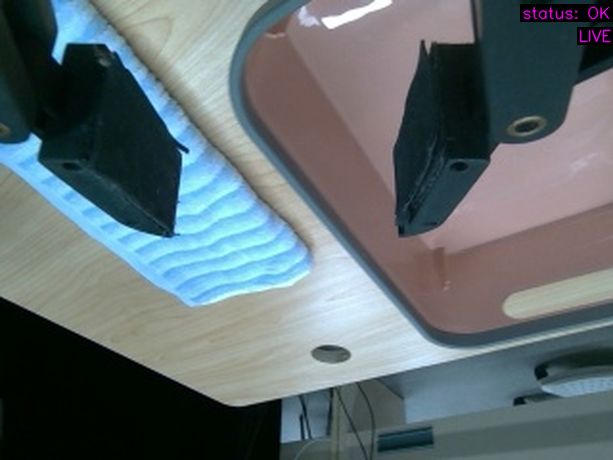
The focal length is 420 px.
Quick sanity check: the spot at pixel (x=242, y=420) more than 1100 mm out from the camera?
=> yes
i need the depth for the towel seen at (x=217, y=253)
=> 360 mm
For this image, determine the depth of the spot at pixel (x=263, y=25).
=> 152 mm
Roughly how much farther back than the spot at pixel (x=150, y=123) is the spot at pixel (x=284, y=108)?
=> 114 mm
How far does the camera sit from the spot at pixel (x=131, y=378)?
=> 1106 mm
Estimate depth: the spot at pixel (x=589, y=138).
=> 261 mm
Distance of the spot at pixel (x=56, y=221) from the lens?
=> 372 mm
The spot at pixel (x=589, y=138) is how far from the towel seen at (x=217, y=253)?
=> 290 mm
